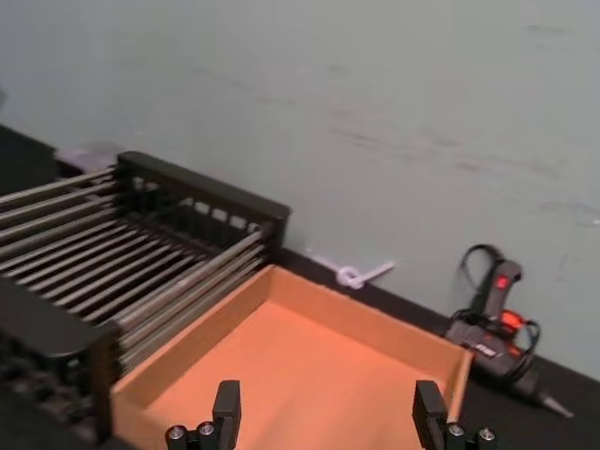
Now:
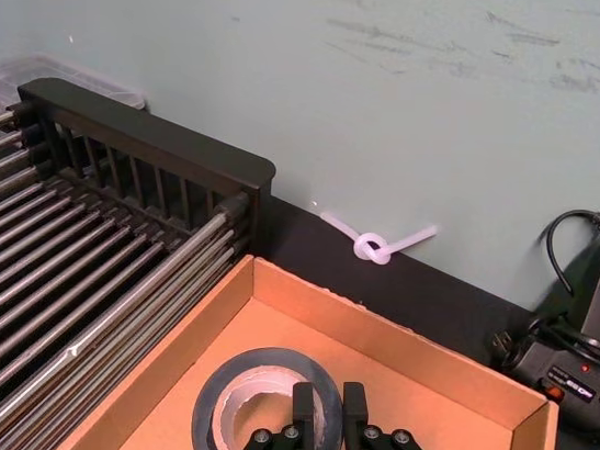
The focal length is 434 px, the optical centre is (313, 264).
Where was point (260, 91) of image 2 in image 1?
[278, 170]
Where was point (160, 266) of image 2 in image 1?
[224, 251]
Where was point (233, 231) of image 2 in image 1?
[262, 245]
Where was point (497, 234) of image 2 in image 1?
[434, 264]
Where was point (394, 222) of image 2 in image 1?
[365, 259]
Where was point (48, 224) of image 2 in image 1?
[122, 245]
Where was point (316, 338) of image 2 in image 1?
[312, 325]
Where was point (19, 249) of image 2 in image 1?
[103, 257]
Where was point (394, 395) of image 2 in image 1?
[366, 359]
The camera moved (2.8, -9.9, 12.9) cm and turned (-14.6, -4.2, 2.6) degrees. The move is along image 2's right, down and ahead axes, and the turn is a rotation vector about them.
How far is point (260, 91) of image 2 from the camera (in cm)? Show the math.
In image 1: (278, 170)
Lens distortion: small
Without the rotation = (278, 170) rotated by (14.6, 4.2, -2.6) degrees = (301, 46)
Disparity in y = 46 - 91 = -45 px
Pixels from centre = 46 - 264 = -218 px
Depth = (focal length * move down - pixels from centre * move ahead) / disparity = (434 * (-9.9) - (-218) * 12.9) / (-45) = (-4296.6 - (-2812.2)) / (-45) = -1484.4 / (-45) = 33.0 cm
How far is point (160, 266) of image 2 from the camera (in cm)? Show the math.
In image 1: (224, 251)
Lens distortion: small
Without the rotation = (224, 251) rotated by (14.6, 4.2, -2.6) degrees = (251, 141)
Disparity in y = 141 - 266 = -125 px
Pixels from centre = 141 - 264 = -123 px
Depth = (focal length * move down - pixels from centre * move ahead) / disparity = (434 * (-9.9) - (-123) * 12.9) / (-125) = (-4296.6 - (-1586.7)) / (-125) = -2709.9 / (-125) = 21.7 cm
